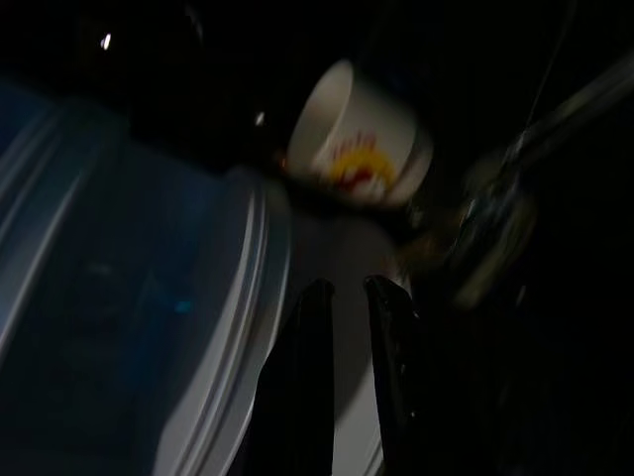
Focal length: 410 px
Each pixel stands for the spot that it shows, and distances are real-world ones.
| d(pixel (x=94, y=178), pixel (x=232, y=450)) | 135 mm |
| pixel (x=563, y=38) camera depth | 220 mm |
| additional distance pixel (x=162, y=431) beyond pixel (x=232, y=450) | 39 mm |
